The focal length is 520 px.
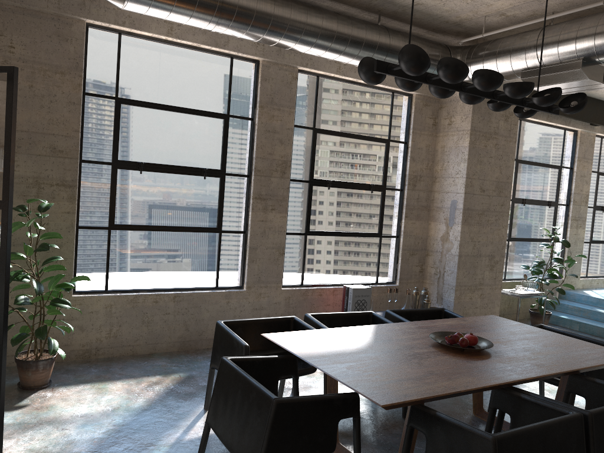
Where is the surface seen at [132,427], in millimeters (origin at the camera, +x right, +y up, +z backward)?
(-1202, -1423, -3706)

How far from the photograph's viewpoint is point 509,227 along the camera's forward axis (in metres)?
8.16

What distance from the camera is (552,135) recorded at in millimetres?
8512

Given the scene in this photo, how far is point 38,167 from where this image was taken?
466 cm

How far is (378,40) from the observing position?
5.53 metres

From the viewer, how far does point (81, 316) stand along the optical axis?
16.3ft

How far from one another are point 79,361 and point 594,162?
8709mm

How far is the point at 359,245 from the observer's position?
21.9 ft

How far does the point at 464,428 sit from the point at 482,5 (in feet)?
14.6

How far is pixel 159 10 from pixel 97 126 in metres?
1.24

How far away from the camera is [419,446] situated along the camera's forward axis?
374 cm

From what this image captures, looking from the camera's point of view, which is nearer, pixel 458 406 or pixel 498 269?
pixel 458 406

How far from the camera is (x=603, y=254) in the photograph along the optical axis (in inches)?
378

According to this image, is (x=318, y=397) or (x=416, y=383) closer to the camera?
(x=318, y=397)

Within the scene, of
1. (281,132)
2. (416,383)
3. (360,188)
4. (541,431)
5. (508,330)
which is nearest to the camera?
(541,431)

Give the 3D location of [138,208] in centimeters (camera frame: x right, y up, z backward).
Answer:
(-163, 18, -521)

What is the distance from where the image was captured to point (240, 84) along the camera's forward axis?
5.65 meters

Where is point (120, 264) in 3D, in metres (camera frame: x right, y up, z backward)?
(-1.80, -0.38, -5.17)

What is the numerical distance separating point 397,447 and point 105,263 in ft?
10.4

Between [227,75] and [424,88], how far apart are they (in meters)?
2.71

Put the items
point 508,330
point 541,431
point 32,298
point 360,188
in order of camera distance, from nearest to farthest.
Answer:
point 541,431 → point 508,330 → point 32,298 → point 360,188

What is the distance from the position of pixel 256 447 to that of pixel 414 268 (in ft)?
16.0

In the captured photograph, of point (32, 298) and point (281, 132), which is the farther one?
point (281, 132)
